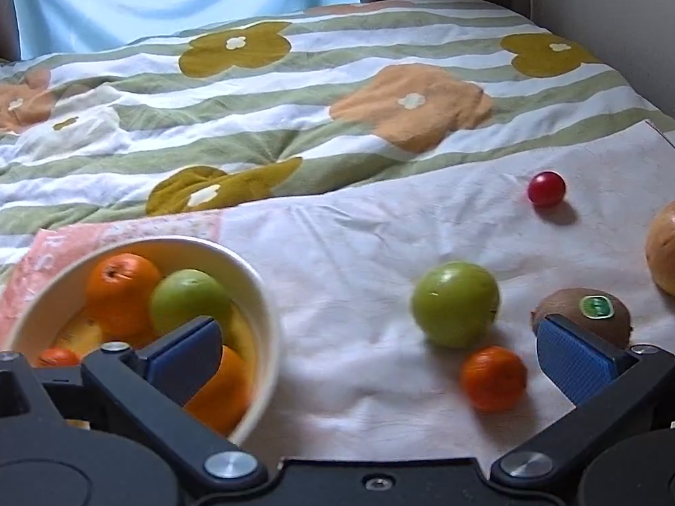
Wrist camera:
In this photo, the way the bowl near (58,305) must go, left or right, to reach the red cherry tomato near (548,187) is right.
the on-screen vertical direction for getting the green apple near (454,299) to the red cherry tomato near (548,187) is up
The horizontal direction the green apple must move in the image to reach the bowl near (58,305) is left.
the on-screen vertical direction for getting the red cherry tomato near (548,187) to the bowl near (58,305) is down
